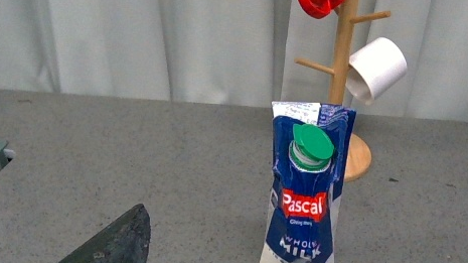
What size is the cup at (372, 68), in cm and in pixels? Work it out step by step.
Physical size ≈ 8.7 cm
Endpoints: (349, 89), (397, 48)
Size in the image = sqrt((397 - 349)^2 + (89 - 48)^2) = 63 px
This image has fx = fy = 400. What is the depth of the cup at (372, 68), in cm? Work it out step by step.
Distance = focal length * physical size / size in the image = 400 * 8.7 / 63 = 55.2 cm
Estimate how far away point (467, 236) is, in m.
0.482
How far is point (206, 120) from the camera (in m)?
0.671
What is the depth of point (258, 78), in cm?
68.4
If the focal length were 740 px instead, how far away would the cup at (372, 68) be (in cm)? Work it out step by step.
Distance = focal length * physical size / size in the image = 740 * 8.7 / 63 = 102.2 cm
